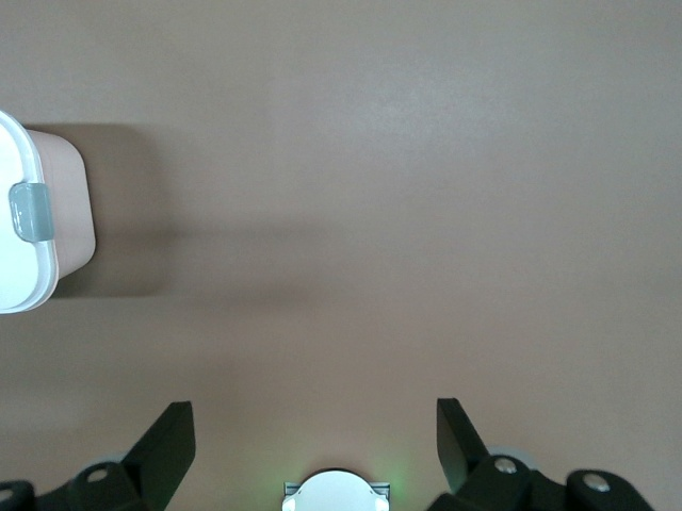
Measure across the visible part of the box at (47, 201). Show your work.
Actual size ≈ 20.9 cm
Edge pixels: (47, 134), (47, 299)
Size in the image = 299 − 134 = 165 px
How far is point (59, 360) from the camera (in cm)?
66.4
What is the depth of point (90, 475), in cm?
10.3
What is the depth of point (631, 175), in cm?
60.3
